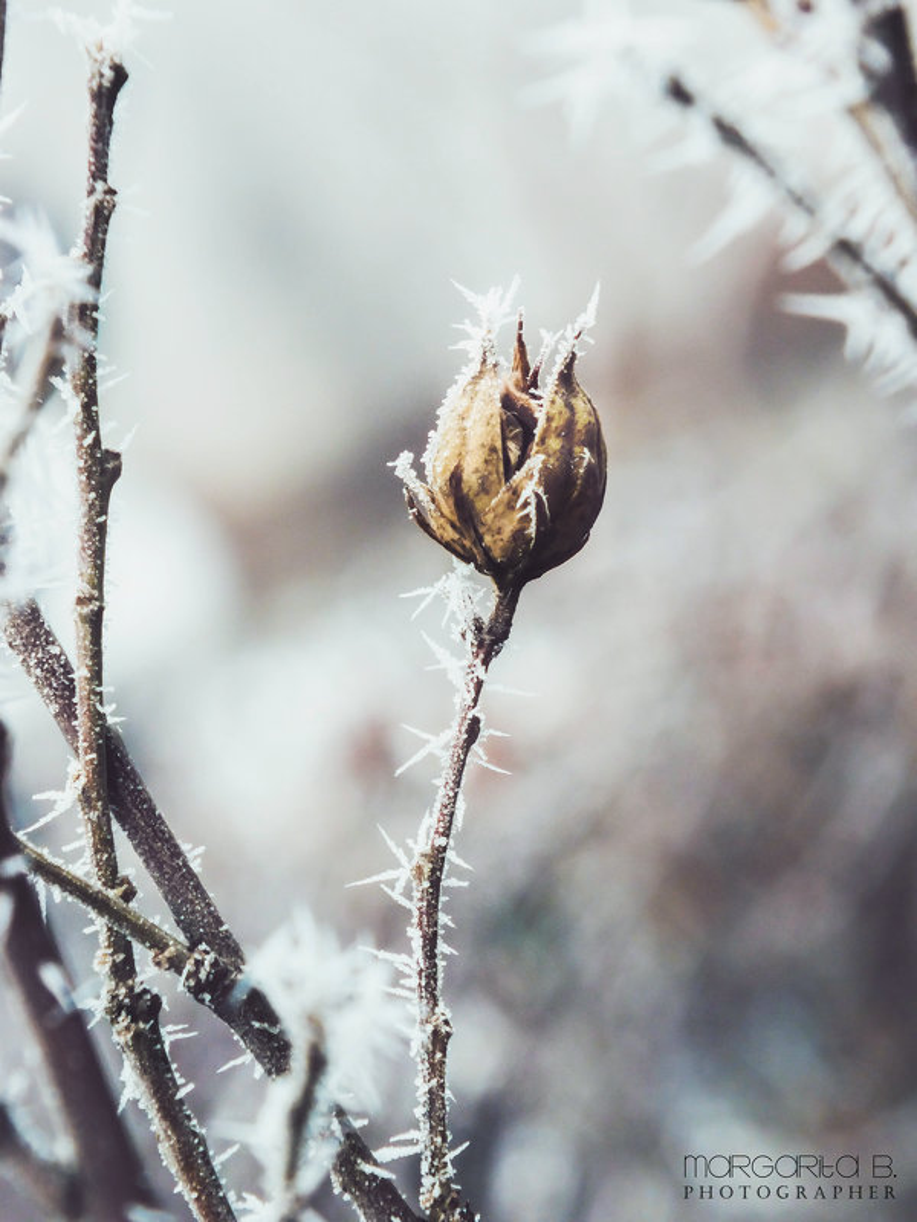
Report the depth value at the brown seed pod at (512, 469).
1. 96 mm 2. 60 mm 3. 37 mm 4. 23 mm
1
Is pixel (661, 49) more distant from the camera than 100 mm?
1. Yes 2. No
2
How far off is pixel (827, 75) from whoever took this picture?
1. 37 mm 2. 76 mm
2
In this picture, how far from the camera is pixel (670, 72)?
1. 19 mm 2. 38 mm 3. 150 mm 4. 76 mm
4
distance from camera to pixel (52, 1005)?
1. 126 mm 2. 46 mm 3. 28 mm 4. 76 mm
4
